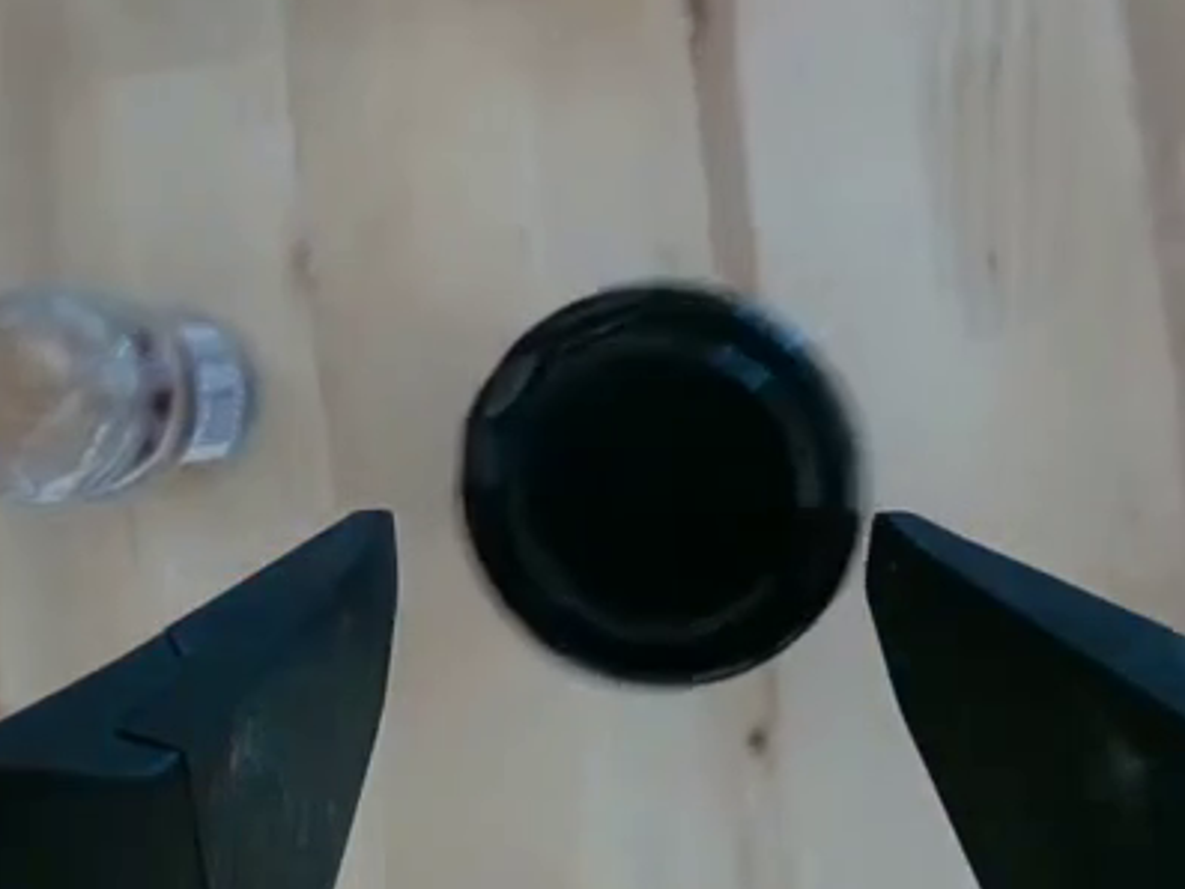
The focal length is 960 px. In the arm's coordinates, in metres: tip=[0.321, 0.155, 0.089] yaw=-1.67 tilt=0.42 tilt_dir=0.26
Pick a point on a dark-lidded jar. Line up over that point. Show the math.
Dark-lidded jar: pixel (661, 478)
Going straight down, the gripper lands at: (638, 549)
Gap right in the picture ≈ 0.002 m
Gap up in the picture ≈ 0.008 m
Picture right, in the arm's axes = (cos(yaw), sin(yaw)) = (cos(-1.67), sin(-1.67)) = (-0.099, -0.995)
Picture up, in the arm's axes = (-sin(yaw), cos(yaw)) = (0.995, -0.099)
Move = gap right × picture right + gap up × picture up = 0.002 × (-0.099, -0.995) + 0.008 × (0.995, -0.099) = (0.008, -0.003) m
Goal = tip + move = (0.321, 0.155) + (0.008, -0.003) = (0.329, 0.152) m
Length of the move = √(0.008² + (-0.003)²) = 0.009 m
Lined up already (within 0.02 m)? 0.009 < 0.02, so yes
